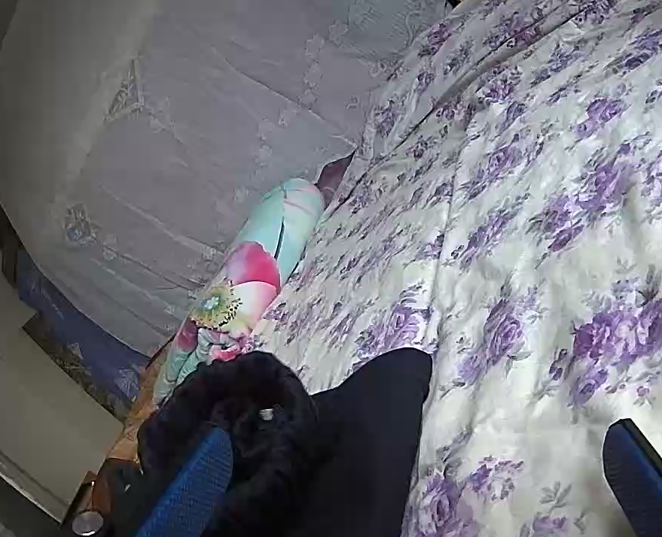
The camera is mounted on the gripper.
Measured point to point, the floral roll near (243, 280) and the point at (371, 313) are 45.8cm apart.
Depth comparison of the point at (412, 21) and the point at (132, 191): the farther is the point at (132, 191).
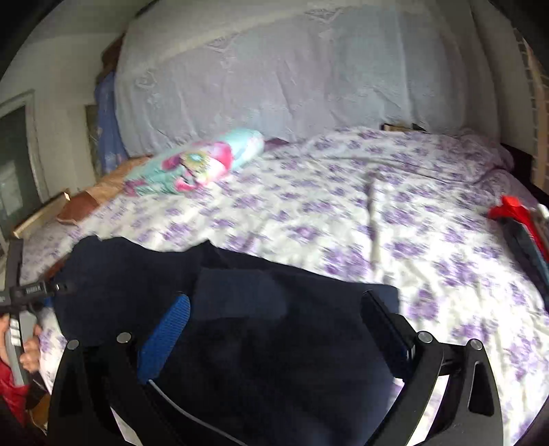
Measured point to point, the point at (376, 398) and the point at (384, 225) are 27.3cm apart.
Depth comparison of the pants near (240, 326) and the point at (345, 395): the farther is the pants near (240, 326).
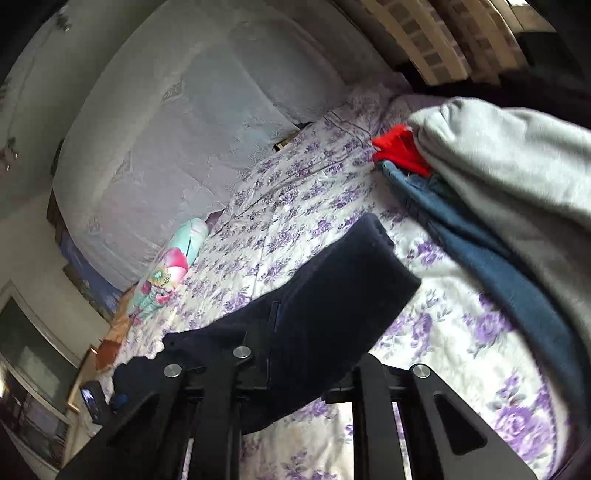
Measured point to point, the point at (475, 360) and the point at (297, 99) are 85.2cm apart.
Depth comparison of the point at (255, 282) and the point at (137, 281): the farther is the point at (137, 281).
